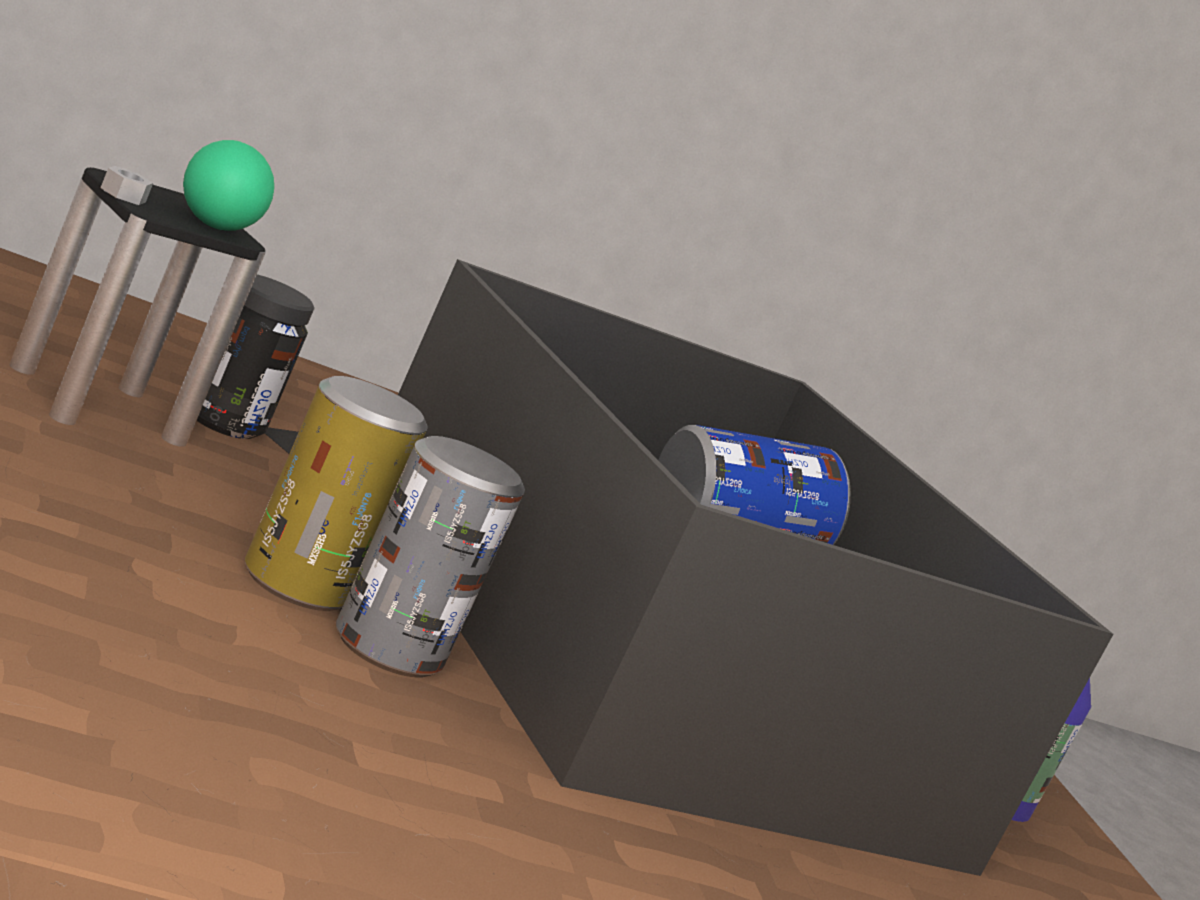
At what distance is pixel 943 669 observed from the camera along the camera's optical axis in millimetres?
1132

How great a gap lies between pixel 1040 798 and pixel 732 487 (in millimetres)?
310

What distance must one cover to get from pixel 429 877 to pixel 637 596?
207mm

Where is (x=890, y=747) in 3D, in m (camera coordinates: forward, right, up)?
(1.141, 0.165, -0.169)

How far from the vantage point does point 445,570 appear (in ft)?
3.58

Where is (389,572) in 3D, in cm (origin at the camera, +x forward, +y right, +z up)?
(109.5, -11.5, -6.7)

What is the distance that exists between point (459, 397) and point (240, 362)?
15.7 centimetres

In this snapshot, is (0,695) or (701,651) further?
(701,651)

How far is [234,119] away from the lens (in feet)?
11.96

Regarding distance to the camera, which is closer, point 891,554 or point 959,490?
point 891,554

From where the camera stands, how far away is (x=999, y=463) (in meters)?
4.50

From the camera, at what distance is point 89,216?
1.28m

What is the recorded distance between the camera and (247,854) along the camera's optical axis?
85.9cm

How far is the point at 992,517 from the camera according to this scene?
4551mm

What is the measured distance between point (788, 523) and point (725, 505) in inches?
1.96

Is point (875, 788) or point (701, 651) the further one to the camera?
point (875, 788)

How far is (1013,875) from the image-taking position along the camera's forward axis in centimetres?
123.7
